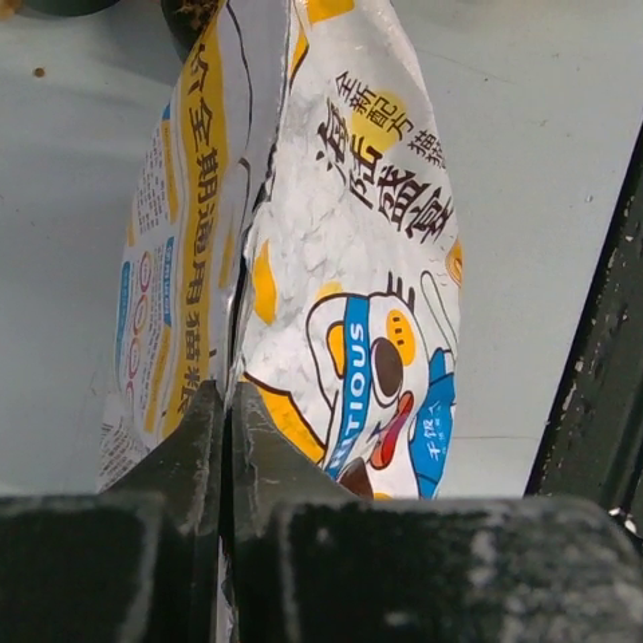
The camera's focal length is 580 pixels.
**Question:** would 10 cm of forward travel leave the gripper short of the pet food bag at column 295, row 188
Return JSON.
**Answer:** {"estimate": false}

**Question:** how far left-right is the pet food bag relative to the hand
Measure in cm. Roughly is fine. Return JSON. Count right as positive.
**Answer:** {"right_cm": 2}

